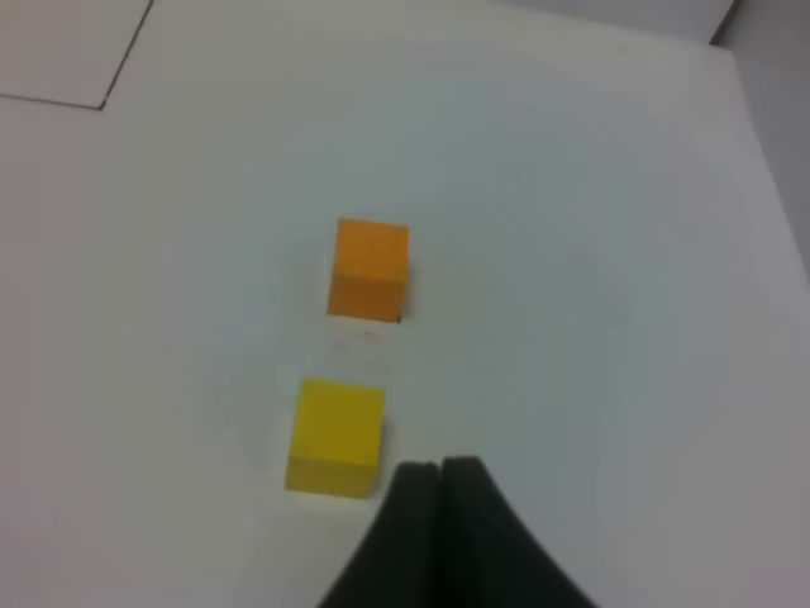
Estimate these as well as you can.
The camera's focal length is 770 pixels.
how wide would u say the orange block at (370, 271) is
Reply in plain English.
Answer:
The span of the orange block at (370, 271) from edge to edge is 4 cm.
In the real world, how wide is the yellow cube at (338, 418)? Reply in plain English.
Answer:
The real-world width of the yellow cube at (338, 418) is close to 4 cm.
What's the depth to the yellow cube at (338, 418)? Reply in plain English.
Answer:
From the viewpoint of this photo, the yellow cube at (338, 418) is 36 cm away.
